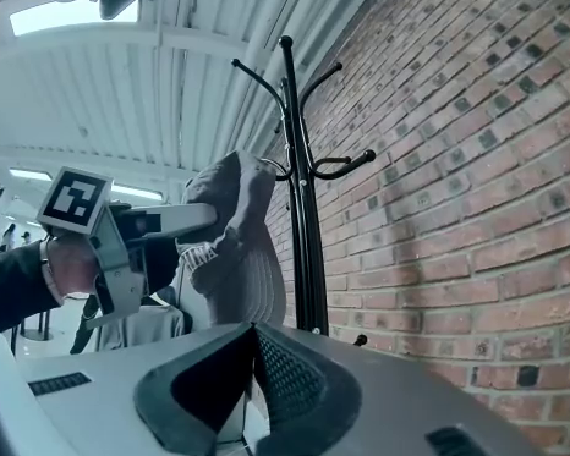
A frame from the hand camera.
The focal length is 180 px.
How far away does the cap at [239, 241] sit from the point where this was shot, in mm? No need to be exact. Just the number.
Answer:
195
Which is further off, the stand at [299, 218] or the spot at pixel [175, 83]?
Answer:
spot at pixel [175, 83]
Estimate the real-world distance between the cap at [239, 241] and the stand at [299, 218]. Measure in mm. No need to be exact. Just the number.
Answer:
155
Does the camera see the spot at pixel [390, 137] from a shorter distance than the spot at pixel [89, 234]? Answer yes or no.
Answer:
No.
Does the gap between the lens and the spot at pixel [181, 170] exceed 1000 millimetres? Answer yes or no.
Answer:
Yes.
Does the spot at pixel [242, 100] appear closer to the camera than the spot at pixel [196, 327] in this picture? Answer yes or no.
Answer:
No.
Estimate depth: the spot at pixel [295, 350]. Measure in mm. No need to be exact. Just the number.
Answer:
79
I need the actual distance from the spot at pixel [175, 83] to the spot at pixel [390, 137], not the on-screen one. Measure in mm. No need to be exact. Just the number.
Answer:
1881
